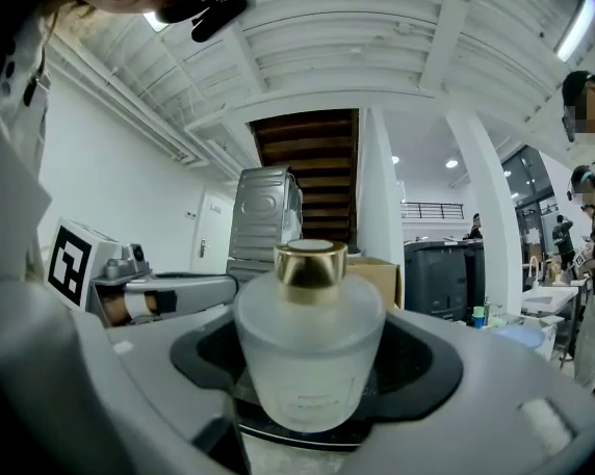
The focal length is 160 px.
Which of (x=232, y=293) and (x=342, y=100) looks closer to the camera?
(x=232, y=293)

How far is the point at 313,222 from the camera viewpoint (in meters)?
2.689

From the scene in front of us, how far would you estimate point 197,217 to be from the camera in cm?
252.7

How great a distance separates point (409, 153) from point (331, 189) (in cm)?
427.5

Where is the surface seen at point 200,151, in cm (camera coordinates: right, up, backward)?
(-141.7, 121.1, -191.2)

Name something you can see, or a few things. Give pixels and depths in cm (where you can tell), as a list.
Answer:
- gold cap (310, 264): 7.4 cm
- bottle (308, 343)

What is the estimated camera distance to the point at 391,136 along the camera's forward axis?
3661 mm

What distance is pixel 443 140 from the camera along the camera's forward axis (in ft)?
10.268

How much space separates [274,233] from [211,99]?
176.4 cm

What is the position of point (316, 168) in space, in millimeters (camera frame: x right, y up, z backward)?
(244, 904, -1947)

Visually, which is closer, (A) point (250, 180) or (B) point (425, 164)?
(A) point (250, 180)

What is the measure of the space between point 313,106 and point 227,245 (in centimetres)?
301.5

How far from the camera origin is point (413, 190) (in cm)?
547.5

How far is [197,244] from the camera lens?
2.542 metres

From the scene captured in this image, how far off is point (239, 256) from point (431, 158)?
256.10 inches

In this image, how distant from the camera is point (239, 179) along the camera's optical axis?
138.5 centimetres

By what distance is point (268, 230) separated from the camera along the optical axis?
1.234 meters

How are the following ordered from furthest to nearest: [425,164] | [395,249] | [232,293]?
[425,164]
[395,249]
[232,293]
